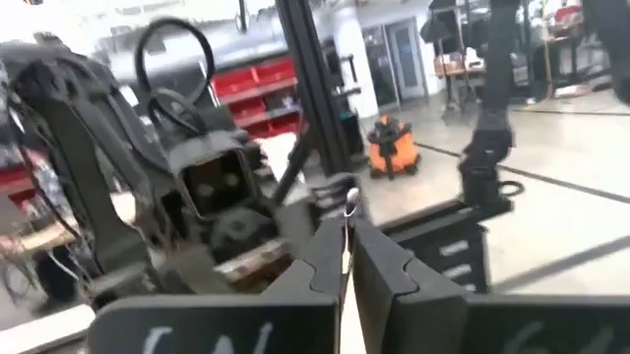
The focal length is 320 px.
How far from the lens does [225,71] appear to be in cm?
390.1

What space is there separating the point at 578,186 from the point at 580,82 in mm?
3183

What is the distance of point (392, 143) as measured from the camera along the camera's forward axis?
3.251 m

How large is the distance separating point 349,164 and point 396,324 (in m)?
0.419

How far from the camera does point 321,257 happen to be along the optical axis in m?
0.076

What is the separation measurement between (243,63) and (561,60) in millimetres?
4296

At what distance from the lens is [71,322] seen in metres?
0.554

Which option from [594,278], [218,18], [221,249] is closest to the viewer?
[221,249]

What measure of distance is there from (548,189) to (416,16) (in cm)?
306.6

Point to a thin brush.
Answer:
(349, 206)

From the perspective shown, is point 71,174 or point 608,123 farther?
point 608,123

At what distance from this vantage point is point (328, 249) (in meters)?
0.080

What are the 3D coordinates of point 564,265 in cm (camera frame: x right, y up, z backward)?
(120.8, -42.2, -154.3)

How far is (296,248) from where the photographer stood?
205mm

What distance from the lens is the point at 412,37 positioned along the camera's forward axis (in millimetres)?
4364

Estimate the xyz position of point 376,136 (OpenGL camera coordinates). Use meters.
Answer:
(0.621, 0.460, -3.358)

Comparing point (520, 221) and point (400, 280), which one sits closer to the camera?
point (400, 280)

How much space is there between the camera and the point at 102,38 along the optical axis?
3665 millimetres
